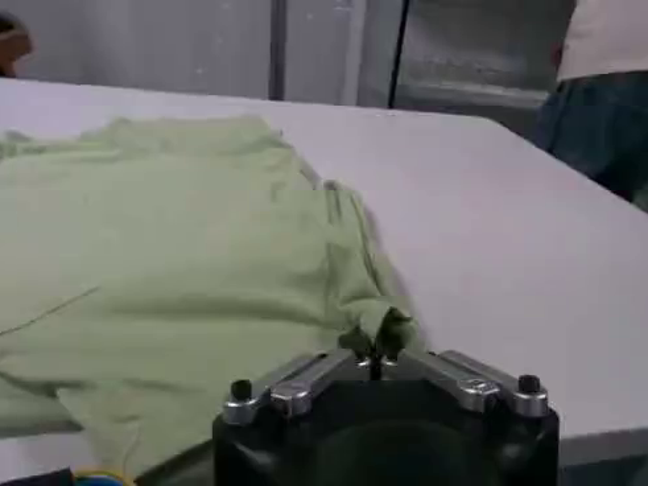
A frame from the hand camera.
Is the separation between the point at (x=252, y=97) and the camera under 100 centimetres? No.
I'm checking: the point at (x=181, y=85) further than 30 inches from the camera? Yes.
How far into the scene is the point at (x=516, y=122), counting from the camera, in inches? 72.7 inches.
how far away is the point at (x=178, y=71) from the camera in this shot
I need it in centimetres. 184.4 centimetres.
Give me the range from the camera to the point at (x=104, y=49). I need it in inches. 69.9 inches.
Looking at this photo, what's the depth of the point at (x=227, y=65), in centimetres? 184.5 centimetres.
